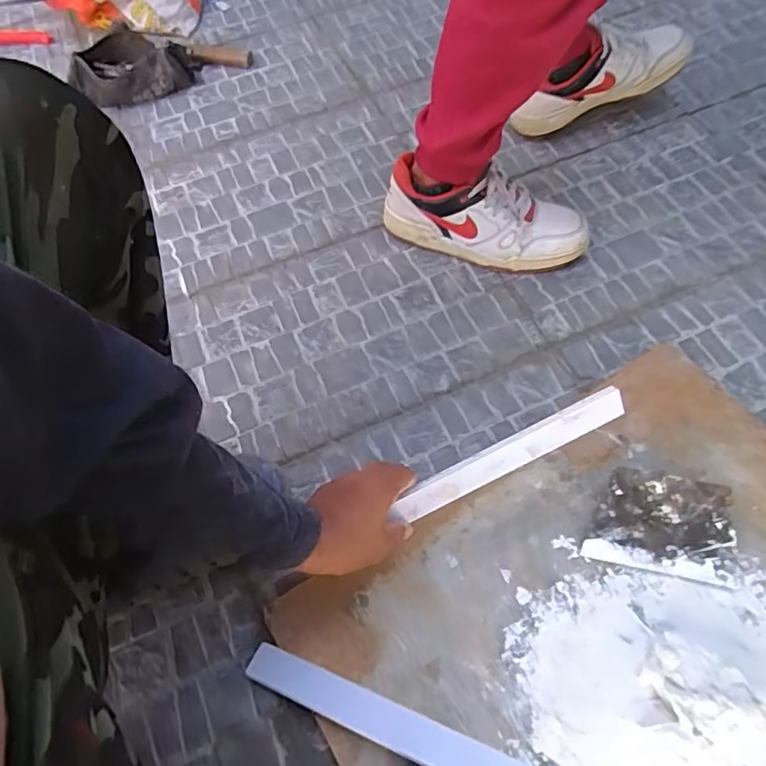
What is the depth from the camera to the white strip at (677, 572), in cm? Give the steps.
Opposite edges: (580, 548), (736, 585)
Real span across the line of sight ≈ 16.6 cm
Apparent span = √((736 - 580)² + (585 - 548)²) = 160 px
Focal length ≈ 570 px
Depth = focal length × real span / apparent span = 570 × 16.6 / 160 = 59.1 cm
